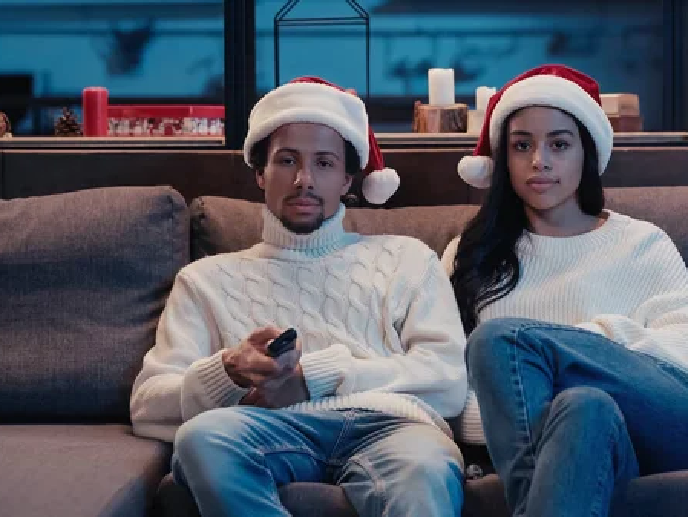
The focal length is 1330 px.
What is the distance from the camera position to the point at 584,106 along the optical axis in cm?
251

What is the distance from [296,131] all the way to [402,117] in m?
2.27

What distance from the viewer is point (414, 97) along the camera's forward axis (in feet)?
15.6

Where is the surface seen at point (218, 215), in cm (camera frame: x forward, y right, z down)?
(266, -25, -9)

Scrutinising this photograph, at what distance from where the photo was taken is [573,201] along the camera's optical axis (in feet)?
8.39

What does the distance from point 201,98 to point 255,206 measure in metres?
2.14

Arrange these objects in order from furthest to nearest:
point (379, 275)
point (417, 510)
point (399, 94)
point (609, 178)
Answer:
1. point (399, 94)
2. point (609, 178)
3. point (379, 275)
4. point (417, 510)

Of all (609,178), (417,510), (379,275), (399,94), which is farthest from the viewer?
(399,94)

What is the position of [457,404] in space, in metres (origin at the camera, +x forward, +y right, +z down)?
(2.31, 0.20, 0.25)

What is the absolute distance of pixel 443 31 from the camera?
16.3 ft

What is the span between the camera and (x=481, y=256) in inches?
98.7

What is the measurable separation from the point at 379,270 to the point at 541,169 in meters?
0.36

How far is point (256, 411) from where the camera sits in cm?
213

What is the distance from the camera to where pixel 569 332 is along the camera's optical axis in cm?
205

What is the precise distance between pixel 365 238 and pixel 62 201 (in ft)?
1.99

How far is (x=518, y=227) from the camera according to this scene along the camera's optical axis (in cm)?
257

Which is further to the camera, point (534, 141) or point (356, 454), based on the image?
point (534, 141)

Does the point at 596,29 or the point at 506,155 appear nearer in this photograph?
the point at 506,155

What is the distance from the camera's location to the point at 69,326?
252 cm

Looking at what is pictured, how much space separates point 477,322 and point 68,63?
9.17ft

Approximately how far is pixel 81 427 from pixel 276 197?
556 mm

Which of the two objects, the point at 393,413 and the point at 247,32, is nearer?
the point at 393,413

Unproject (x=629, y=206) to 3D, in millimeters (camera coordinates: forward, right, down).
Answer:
(2624, 565, -103)
